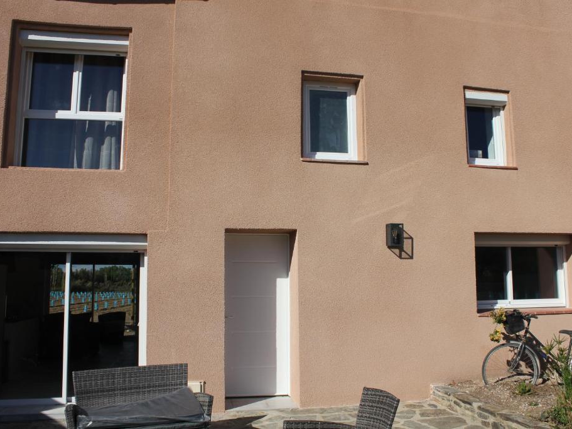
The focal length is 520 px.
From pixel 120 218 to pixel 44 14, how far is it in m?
2.76

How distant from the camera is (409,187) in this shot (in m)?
7.16

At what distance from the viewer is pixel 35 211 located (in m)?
6.32

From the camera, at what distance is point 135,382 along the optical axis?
16.6 feet

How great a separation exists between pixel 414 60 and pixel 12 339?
21.3 ft

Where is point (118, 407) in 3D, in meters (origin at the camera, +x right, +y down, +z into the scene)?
(-1.47, 1.71, 4.58)

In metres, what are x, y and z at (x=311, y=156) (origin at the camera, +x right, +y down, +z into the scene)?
(0.36, -0.81, 7.17)

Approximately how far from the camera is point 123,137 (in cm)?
678

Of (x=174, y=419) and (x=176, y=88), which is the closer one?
(x=174, y=419)

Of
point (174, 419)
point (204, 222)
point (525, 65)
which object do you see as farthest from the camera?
point (525, 65)

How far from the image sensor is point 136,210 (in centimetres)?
652

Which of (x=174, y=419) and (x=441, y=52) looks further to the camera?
(x=441, y=52)

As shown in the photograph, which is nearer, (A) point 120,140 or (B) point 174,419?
(B) point 174,419

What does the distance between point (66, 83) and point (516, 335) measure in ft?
22.8

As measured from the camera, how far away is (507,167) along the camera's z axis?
7549mm

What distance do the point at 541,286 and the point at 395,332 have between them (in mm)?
2718

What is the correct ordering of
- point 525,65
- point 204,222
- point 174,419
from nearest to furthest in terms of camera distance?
point 174,419
point 204,222
point 525,65

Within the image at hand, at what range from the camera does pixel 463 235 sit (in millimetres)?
7273

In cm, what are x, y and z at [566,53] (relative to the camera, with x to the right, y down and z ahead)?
(436, -250, 803)

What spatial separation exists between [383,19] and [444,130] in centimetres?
180

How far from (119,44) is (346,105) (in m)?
3.17

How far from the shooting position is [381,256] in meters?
6.98

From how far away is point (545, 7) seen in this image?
8.06 m
